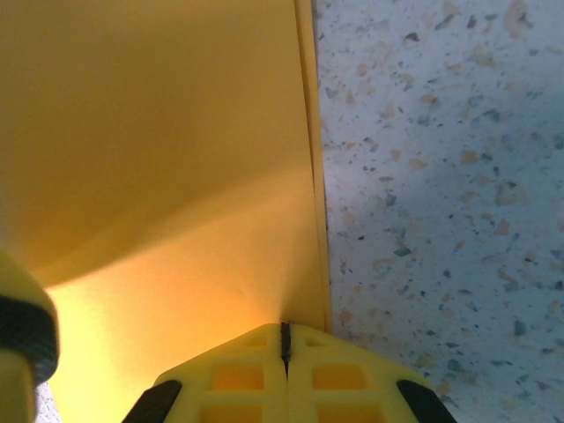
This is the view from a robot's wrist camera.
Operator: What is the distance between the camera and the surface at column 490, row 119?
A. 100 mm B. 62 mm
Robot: B
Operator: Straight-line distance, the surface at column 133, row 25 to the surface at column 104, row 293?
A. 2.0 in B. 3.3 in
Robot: B
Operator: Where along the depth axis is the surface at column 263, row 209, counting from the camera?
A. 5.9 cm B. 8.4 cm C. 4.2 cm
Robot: B
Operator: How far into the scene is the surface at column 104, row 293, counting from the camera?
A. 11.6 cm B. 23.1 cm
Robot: A
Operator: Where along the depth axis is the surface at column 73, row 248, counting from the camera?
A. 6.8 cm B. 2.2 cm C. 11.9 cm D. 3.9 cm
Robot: C
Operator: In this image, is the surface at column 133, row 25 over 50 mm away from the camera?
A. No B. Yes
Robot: B
